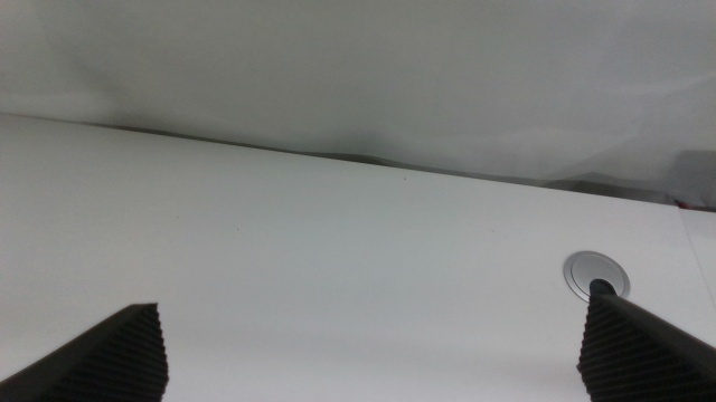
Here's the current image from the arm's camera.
Straight-line range from the fingertips to the small grey round grommet at pixel (x=590, y=266): 37.1 cm.
